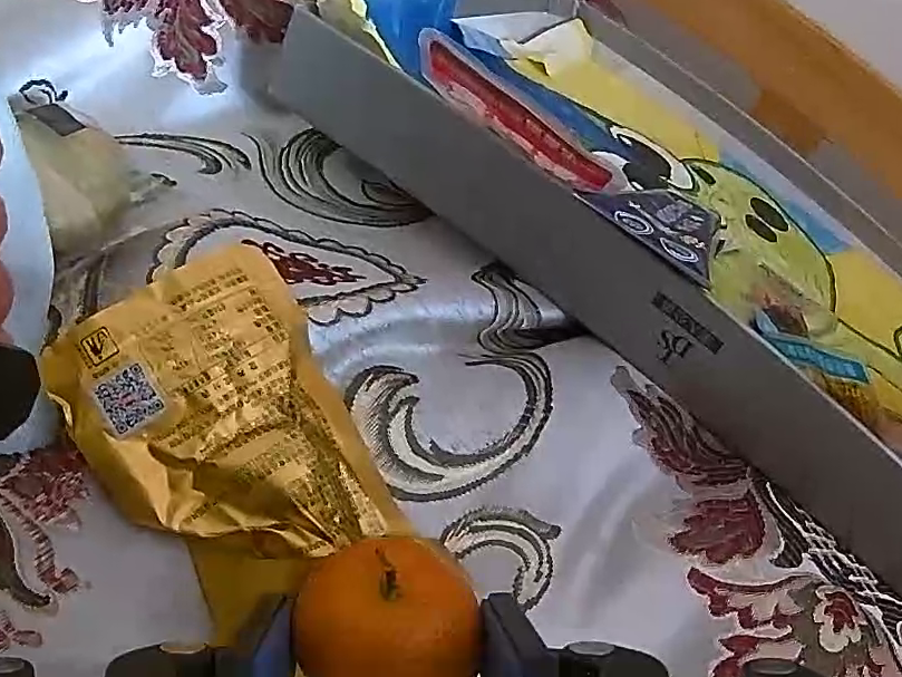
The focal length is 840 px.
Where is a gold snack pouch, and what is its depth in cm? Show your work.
Pixel: (195, 397)
Endpoints: (113, 502), (324, 379)
Apparent size = √((324 - 113)² + (502 - 379)²) = 244 px
True size ≈ 5.6 cm
Distance from the camera = focal length · true size / apparent size = 840 · 5.6 / 244 = 19.3 cm
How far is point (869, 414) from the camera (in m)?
0.217
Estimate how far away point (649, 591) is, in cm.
20.7
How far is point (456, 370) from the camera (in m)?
0.224
